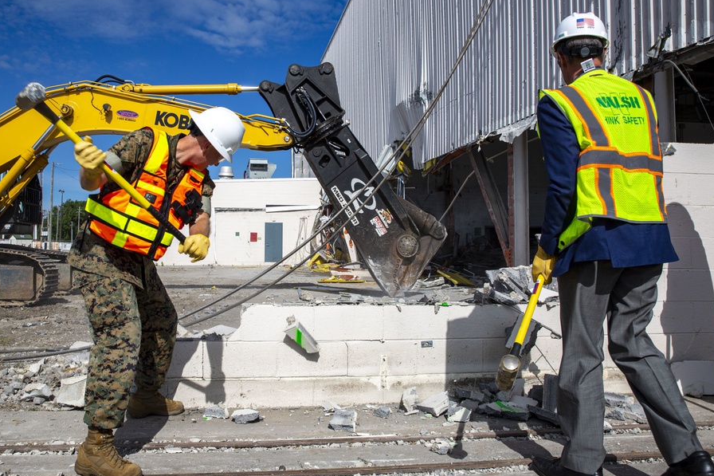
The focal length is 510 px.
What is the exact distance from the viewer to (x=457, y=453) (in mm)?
2717

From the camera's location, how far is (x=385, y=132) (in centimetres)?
1439

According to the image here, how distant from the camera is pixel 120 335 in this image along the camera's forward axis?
8.08 ft

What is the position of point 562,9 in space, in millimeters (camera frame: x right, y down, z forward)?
(2695, -3009, 6723)

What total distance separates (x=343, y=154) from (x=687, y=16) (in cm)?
387

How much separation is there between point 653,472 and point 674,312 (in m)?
1.63

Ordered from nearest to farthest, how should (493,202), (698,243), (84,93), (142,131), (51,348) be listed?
(142,131) → (698,243) → (51,348) → (84,93) → (493,202)

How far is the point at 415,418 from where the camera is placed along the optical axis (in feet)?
10.7

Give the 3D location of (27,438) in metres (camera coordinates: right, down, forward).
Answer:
(-1.83, 1.12, 2.77)

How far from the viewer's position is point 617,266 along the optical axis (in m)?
2.18

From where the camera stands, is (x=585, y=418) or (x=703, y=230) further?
(x=703, y=230)

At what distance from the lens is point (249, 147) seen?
7.95 metres

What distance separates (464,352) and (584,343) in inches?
56.4

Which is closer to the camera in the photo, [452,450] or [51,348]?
[452,450]

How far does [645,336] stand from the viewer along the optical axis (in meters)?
2.32

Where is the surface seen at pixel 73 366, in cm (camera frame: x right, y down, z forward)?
(-205, 93, 361)

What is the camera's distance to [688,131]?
460 inches

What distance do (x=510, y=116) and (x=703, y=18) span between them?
10.8ft

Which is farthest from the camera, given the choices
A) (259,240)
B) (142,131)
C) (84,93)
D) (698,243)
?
(259,240)

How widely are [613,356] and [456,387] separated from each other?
1.47m

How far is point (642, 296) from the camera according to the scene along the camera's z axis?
7.48ft

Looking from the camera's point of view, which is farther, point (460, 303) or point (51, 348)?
point (51, 348)

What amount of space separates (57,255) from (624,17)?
9.86 metres
